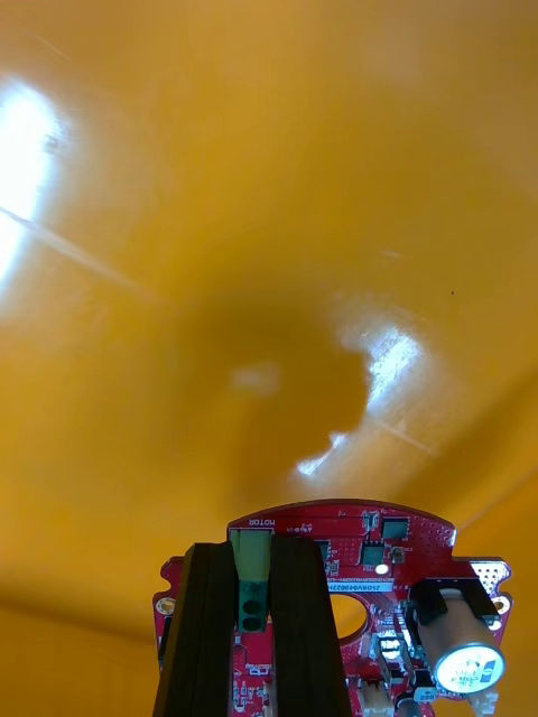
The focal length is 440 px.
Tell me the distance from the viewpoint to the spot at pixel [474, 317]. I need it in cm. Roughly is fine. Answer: 13 centimetres
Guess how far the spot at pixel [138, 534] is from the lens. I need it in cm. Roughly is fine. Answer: 16 centimetres
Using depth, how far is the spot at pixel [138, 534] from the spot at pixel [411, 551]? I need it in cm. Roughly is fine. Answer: 10 centimetres
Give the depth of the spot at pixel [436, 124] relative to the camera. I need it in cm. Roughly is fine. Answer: 10 centimetres
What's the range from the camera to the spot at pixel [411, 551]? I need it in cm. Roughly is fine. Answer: 11 centimetres
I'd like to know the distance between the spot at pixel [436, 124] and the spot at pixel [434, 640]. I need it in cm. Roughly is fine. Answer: 12 centimetres
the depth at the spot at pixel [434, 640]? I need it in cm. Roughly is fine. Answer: 10 centimetres
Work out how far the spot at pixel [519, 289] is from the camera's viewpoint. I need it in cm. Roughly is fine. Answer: 13 centimetres
